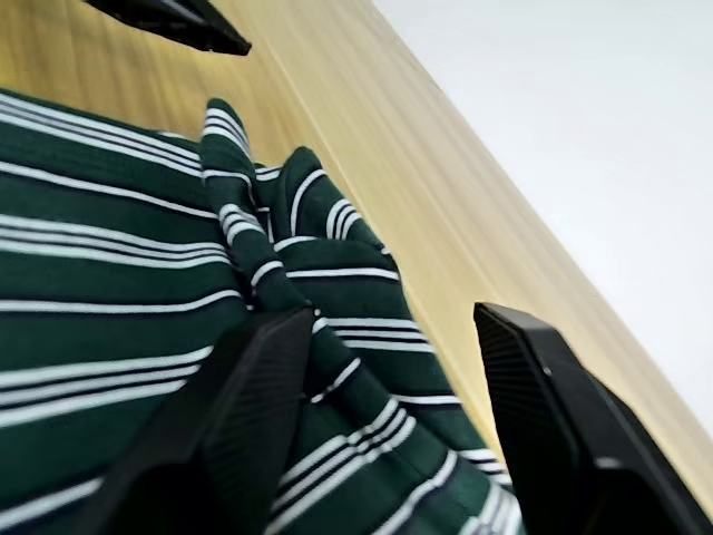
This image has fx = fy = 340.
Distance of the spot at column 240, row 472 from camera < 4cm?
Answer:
No
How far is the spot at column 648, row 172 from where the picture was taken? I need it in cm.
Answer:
45.0cm
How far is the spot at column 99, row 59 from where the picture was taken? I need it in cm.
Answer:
17.7cm
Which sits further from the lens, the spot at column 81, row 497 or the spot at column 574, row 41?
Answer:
The spot at column 574, row 41
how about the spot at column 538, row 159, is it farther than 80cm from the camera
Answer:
No
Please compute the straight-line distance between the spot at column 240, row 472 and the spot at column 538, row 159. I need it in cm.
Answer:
60.6cm
